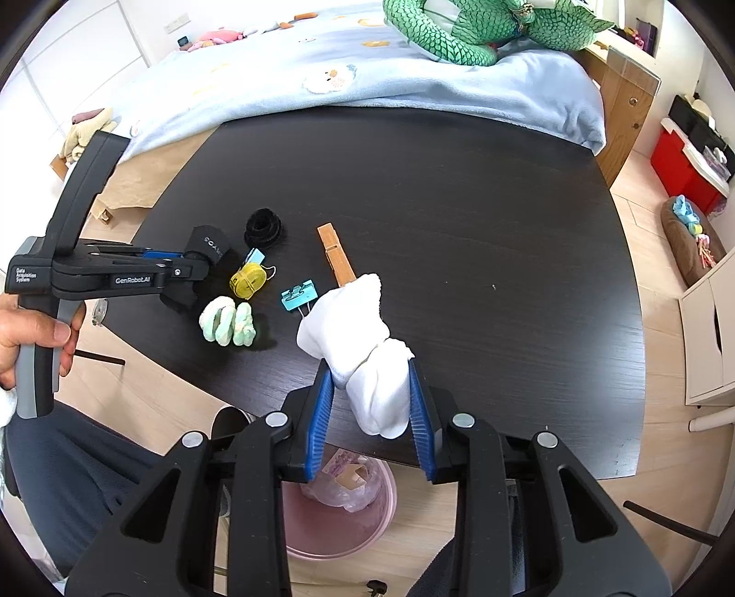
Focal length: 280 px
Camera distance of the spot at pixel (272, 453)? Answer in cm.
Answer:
6.4
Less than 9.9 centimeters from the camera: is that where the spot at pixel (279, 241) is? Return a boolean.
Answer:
False
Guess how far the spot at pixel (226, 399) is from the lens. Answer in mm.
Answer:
180
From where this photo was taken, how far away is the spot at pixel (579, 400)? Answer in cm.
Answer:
14.7
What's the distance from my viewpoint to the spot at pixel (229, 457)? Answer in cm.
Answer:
6.5
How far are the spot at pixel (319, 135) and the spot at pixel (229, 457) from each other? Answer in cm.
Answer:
34.5
